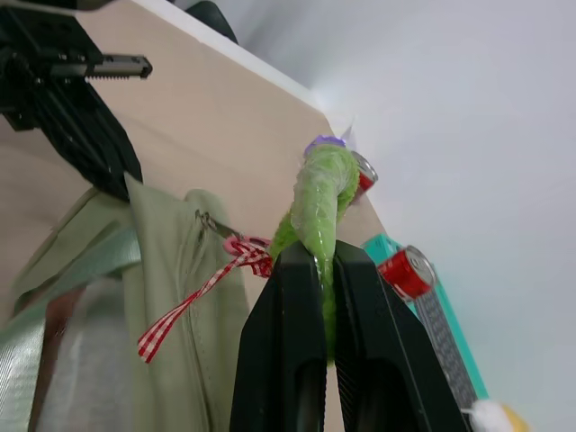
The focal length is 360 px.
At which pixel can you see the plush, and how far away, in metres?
[323,202], 0.088 metres

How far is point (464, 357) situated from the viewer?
0.524 m

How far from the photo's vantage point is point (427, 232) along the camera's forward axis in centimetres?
67.6

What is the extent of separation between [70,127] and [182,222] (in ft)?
0.243

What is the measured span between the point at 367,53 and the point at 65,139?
2.644 feet

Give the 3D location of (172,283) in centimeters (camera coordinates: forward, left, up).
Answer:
(14.1, 4.5, -2.7)

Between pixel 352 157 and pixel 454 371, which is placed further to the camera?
pixel 454 371

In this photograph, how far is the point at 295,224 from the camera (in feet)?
0.301

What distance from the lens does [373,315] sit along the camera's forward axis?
6.6 cm

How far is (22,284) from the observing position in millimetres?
224

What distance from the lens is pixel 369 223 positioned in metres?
0.716

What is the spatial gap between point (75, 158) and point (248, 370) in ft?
0.525

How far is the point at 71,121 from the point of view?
172mm

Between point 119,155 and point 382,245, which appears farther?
point 382,245

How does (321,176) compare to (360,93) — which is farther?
(360,93)

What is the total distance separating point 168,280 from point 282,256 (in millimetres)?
77

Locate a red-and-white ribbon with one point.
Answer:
(163, 331)

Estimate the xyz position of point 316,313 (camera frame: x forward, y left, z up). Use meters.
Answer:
(0.065, -0.005, -0.018)

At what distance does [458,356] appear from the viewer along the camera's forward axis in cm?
51.7
